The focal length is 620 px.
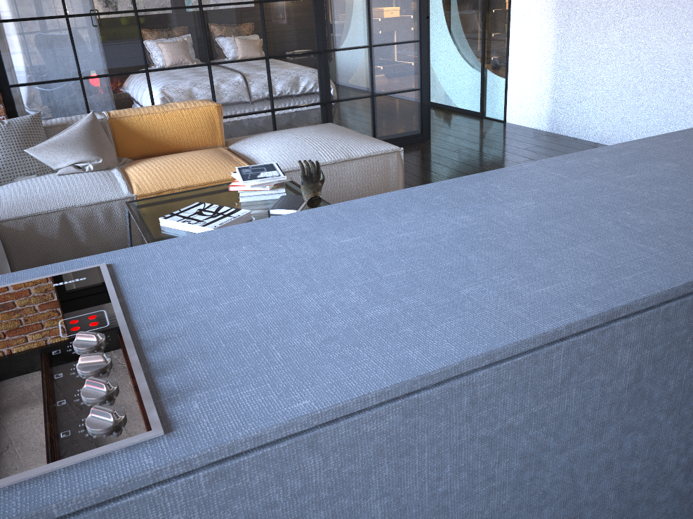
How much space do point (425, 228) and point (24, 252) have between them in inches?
97.8

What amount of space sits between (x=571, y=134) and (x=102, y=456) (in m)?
5.16

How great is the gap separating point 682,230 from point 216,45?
3898mm

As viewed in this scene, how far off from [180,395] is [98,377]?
0.37 ft

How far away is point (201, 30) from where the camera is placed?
426 cm

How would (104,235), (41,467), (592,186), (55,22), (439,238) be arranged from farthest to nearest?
(55,22), (104,235), (592,186), (439,238), (41,467)

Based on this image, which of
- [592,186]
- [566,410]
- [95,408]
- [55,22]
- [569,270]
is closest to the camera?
[95,408]

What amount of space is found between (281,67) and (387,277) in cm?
397

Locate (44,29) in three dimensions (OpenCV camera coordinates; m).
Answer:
(-1.87, -1.42, 3.86)

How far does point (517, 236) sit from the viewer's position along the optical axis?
104 centimetres

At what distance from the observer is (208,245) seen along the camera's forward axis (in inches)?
42.9

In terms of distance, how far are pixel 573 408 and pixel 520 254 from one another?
25 cm

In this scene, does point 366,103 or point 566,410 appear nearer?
point 566,410

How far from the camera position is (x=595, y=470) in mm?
901

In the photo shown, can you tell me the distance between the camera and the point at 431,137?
17.9ft

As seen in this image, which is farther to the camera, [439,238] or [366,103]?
[366,103]

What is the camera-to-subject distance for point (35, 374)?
73cm

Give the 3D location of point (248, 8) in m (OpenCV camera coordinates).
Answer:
(-0.68, -1.75, 4.35)

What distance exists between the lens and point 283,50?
14.9ft

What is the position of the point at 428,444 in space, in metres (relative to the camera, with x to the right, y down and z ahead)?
(0.10, 0.22, 0.73)

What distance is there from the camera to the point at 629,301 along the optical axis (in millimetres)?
808

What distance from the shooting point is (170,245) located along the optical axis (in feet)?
3.61
